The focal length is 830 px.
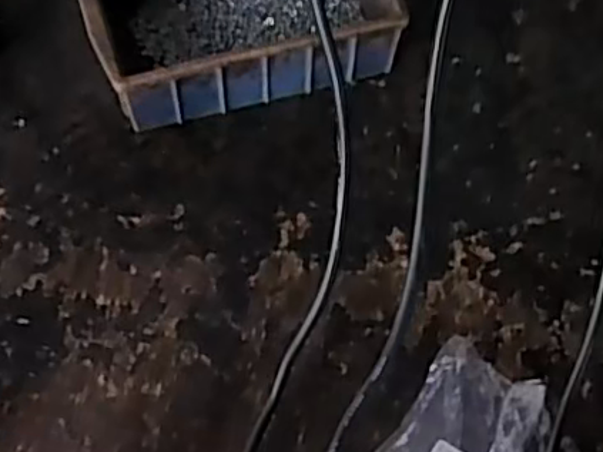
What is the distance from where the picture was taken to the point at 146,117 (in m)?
0.69

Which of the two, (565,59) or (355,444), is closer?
(355,444)

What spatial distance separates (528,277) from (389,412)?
0.16 metres

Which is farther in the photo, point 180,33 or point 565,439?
point 180,33

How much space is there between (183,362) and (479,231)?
258 mm

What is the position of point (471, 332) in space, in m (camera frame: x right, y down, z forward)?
(0.129, 0.082, 0.621)

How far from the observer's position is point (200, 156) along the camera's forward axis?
0.70 meters

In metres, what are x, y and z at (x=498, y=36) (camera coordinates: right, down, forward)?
(0.178, -0.170, 0.764)

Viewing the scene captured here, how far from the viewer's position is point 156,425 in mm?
584

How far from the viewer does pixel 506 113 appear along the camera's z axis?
72.5 cm

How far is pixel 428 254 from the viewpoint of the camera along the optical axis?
0.66m

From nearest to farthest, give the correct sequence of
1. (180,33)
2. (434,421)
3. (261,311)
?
(434,421), (261,311), (180,33)

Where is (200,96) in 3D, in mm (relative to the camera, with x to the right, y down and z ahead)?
(-81, -103, 685)

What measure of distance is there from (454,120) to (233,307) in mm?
253

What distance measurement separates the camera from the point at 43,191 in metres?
0.67

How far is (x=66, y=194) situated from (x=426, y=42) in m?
0.33

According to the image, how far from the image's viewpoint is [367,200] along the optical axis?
26.78 inches

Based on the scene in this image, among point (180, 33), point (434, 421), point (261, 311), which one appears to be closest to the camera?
point (434, 421)

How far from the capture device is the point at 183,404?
59.1cm

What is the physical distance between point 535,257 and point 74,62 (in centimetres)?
42.1

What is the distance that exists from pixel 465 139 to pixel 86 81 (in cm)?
32.6

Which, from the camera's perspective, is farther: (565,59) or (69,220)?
(565,59)

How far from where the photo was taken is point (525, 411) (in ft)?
1.89
